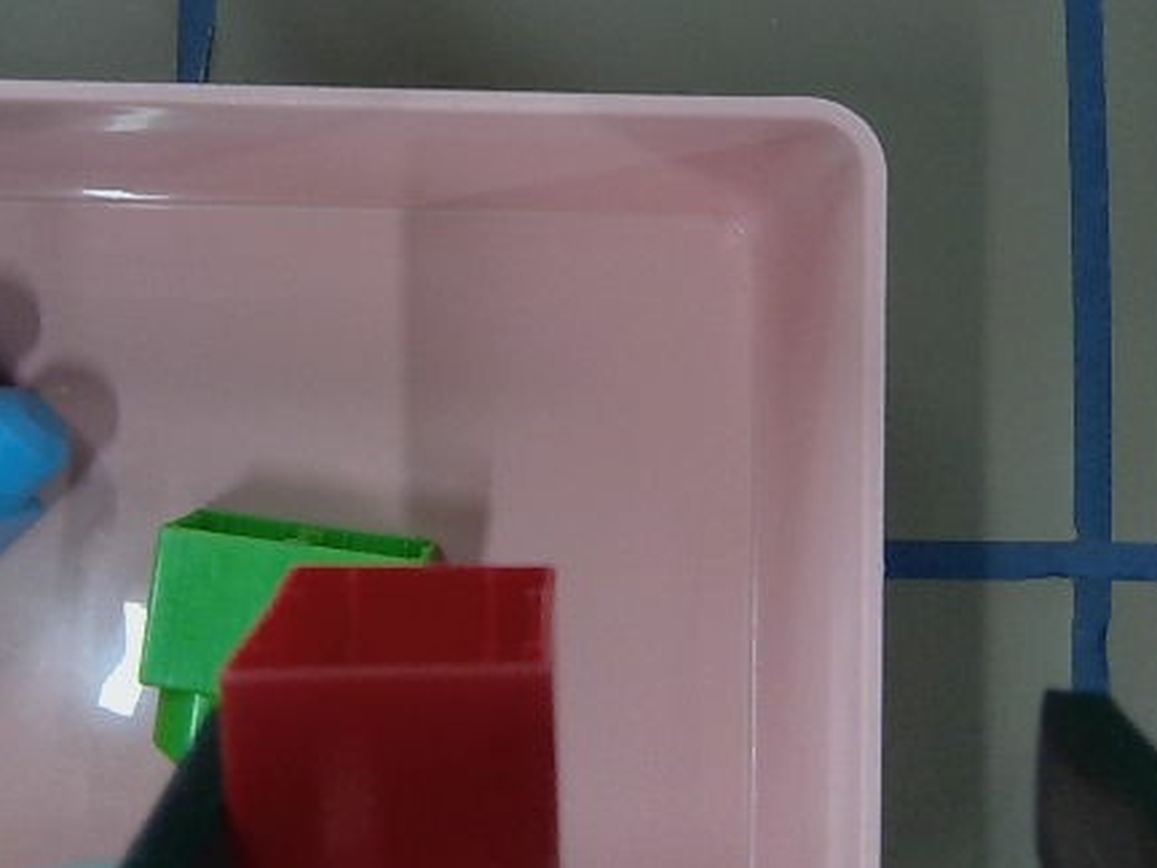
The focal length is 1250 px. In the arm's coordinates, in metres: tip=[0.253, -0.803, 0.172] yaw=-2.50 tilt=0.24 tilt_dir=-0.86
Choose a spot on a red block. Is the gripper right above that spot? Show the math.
Red block: at (392, 748)
Where the gripper would land: (620, 578)
Offset right in the picture ≈ -0.027 m
Offset up in the picture ≈ 0.006 m (as if seen from straight overhead; perspective puts the point's pixel below the landing spot)
Picture right, in the arm's axes = (cos(yaw), sin(yaw)) = (cos(-2.50), sin(-2.50)) = (-0.801, -0.598)
Picture up, in the arm's axes = (-sin(yaw), cos(yaw)) = (0.598, -0.801)
Move = offset right × picture right + offset up × picture up = -0.027 × (-0.801, -0.598) + 0.006 × (0.598, -0.801) = (0.025, 0.011) m
Goal = tip + move = (0.253, -0.803) + (0.025, 0.011) = (0.278, -0.792) m
Length of the move = √(0.025² + 0.011²) = 0.027 m
Lined up (within 0.02 m)? 0.027 ≥ 0.02, so no
